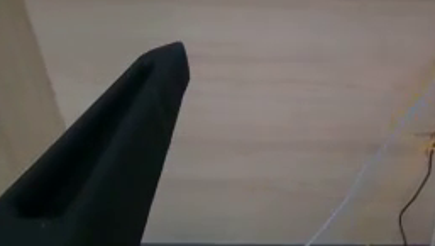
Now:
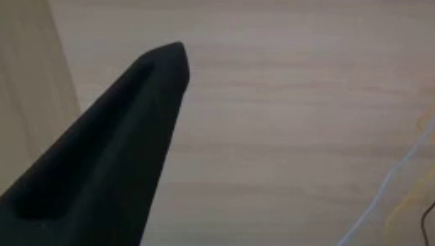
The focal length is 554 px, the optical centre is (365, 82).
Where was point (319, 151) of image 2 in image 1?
[294, 147]
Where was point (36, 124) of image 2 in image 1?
[7, 116]
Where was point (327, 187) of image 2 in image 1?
[304, 183]
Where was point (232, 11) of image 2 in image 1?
[204, 5]
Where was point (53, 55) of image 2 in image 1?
[26, 47]
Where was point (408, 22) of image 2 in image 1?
[379, 18]
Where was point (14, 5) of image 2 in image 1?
out of view
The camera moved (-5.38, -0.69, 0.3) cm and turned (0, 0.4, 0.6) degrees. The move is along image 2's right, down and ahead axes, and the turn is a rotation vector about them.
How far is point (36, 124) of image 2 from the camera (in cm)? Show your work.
Match in image 1: (7, 116)
Lens distortion: too large to triangulate
Depth ≈ 83.8 cm
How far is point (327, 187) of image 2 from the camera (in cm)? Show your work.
Match in image 1: (304, 183)
Lens distortion: small
With the camera's turn undone = (304, 183) rotated by (0, -0.4, -0.6) degrees = (301, 184)
Parallax in x = 301 - 327 = -26 px
Pixels from centre = 301 - 365 = -64 px
Depth = (focal length · move right - pixels from centre · move ahead) / parallax = (554 · (-5.38) - (-64) · 0.3) / (-26) = (-2980.52 - (-19.2)) / (-26) = -2961.32 / (-26) = 113.9 cm
